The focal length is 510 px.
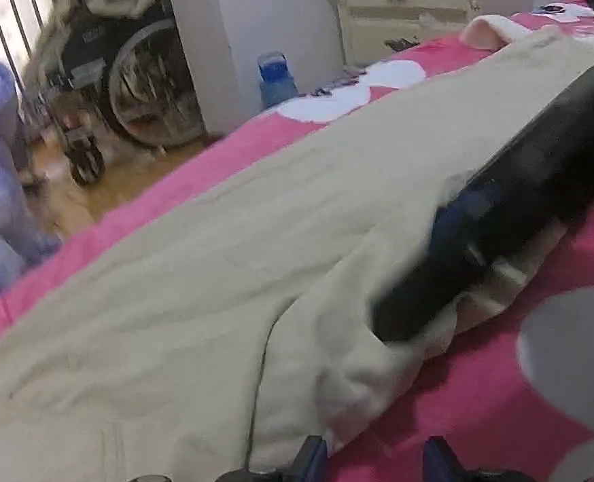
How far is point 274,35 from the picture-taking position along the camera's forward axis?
151.8cm

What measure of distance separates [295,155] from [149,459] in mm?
239

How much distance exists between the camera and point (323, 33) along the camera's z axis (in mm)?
1609

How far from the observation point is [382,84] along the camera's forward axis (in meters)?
0.508

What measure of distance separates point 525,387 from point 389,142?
20.3 cm

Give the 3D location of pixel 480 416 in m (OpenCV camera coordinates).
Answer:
(0.078, 0.074, 0.196)

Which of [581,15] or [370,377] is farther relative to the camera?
[581,15]

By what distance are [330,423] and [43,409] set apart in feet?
0.455

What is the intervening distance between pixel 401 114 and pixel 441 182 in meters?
0.114

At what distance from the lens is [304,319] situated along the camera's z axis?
213mm

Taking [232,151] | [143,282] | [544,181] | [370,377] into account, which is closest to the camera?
[544,181]

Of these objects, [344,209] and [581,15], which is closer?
[344,209]

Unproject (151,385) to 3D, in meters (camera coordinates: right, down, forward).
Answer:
(-0.066, 0.062, 0.213)

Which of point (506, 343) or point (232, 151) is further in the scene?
point (232, 151)

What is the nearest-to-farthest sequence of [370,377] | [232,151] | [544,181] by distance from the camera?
[544,181] → [370,377] → [232,151]

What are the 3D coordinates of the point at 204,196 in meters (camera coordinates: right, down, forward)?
(-0.063, -0.031, 0.339)

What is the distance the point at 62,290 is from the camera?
289mm

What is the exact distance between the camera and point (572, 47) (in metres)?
0.533

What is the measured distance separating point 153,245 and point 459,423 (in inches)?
8.01

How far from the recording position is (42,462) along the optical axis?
0.184 meters

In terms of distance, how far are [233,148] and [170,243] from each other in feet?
0.510

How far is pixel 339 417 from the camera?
0.608 ft

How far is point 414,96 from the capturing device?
418mm
